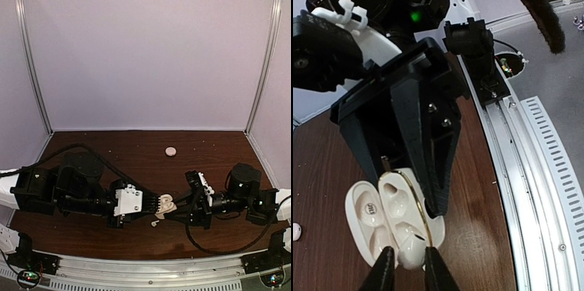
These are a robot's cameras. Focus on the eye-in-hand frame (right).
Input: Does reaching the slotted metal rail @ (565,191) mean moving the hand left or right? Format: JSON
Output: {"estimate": "right"}
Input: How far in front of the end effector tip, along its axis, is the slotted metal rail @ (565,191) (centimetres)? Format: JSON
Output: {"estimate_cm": 14.9}
